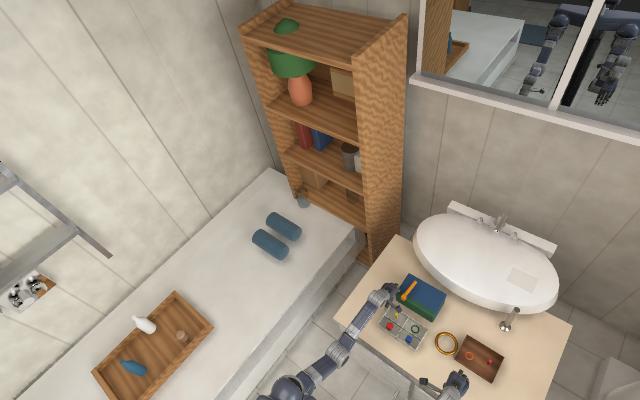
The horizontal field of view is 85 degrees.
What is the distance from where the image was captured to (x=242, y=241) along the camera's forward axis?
102.95 inches

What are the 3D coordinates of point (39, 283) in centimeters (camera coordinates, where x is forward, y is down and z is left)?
(193.5, 46.3, 155.6)

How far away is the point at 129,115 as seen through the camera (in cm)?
200.5

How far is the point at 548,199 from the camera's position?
194.9 cm

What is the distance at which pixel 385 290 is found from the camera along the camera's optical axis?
168.9 cm

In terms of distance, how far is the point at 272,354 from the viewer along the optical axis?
2.354m

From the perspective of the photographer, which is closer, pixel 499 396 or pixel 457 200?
pixel 499 396

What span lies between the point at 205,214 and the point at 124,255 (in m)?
0.645

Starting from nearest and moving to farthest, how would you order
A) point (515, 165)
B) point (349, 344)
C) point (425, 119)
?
point (349, 344)
point (515, 165)
point (425, 119)

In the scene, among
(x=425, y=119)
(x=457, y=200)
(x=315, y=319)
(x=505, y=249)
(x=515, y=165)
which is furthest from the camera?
(x=315, y=319)

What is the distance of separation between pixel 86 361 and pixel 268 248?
133.4cm

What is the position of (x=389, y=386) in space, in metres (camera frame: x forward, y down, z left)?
(2.177, 1.164, -0.434)

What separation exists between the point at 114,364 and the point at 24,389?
0.625 m

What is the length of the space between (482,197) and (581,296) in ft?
3.077

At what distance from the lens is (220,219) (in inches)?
109.64

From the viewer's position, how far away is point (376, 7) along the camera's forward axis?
181.5 cm

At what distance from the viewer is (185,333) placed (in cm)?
215.3

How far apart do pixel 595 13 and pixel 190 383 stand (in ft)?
8.342

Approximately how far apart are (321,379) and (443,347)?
67.4 centimetres

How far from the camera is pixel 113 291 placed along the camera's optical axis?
2.413 m

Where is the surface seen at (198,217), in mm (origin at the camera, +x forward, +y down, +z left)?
(2745, 138, 956)

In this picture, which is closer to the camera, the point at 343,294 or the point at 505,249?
the point at 505,249

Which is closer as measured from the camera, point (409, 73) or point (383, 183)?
point (409, 73)
